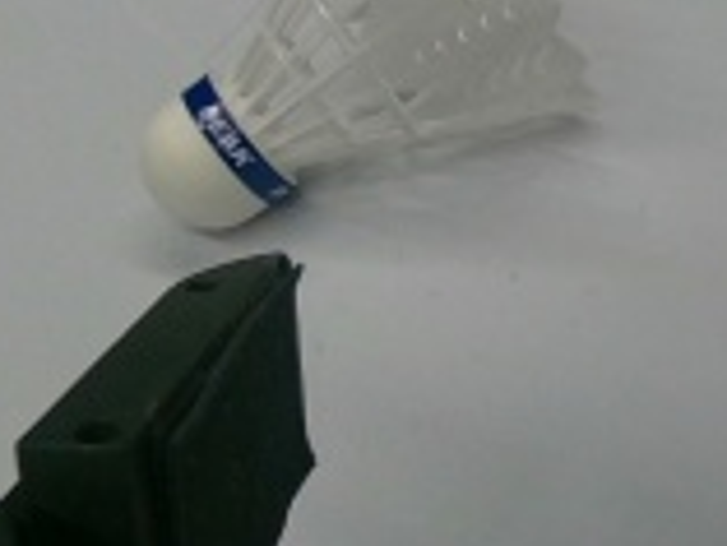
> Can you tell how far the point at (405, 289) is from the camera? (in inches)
7.0 in or so.
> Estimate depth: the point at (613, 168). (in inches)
The point at (613, 168) sits about 7.2 in away.
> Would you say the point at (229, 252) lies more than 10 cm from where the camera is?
Yes.
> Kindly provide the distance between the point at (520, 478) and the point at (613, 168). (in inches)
They're about 2.6 in apart.
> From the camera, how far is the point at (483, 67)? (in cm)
Somewhere near 17.0 cm.
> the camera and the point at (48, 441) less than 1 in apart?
No.
